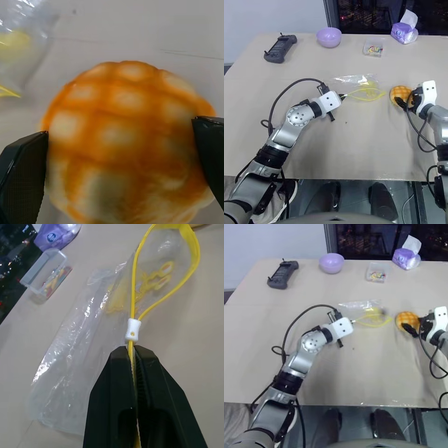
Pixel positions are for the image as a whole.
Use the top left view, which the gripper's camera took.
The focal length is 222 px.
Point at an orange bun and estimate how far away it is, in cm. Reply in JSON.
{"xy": [125, 148], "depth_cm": 7.8}
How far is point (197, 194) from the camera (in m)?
0.083
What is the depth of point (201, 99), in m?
0.103
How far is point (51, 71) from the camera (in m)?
0.163
